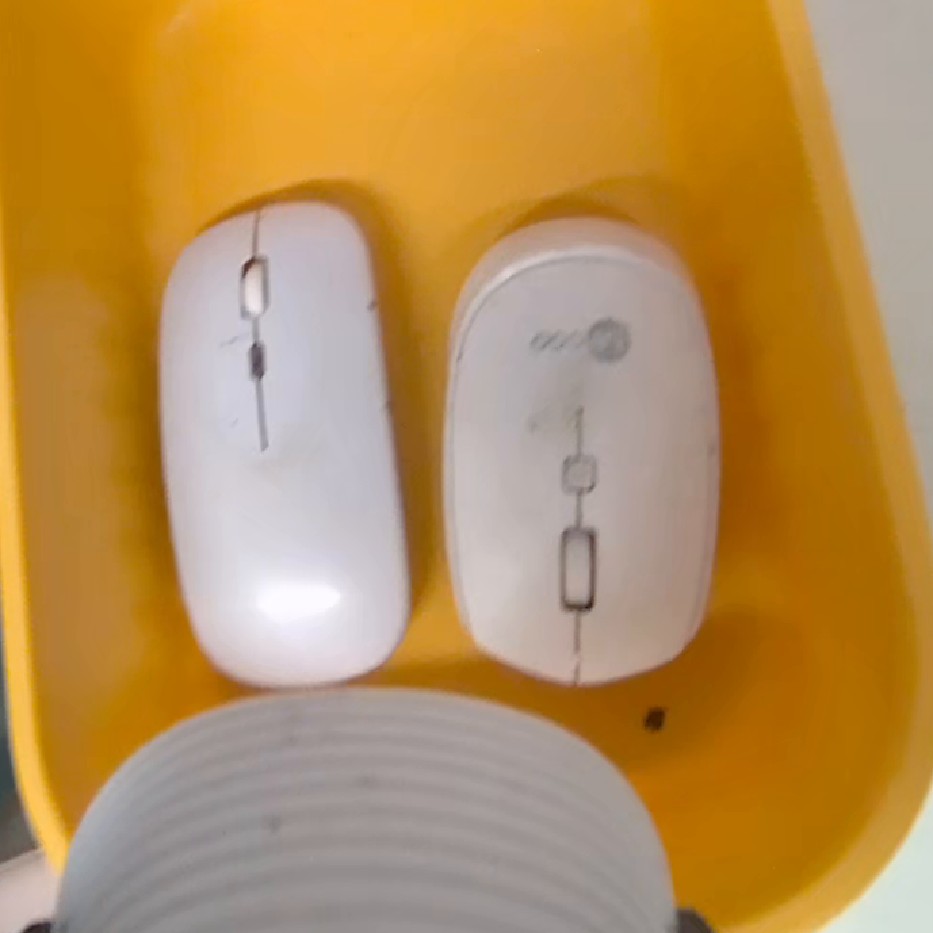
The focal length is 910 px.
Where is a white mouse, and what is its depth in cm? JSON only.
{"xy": [274, 356], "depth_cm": 21.4}
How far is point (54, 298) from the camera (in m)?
0.202
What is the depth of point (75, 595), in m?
0.189
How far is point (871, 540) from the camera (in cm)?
15.4
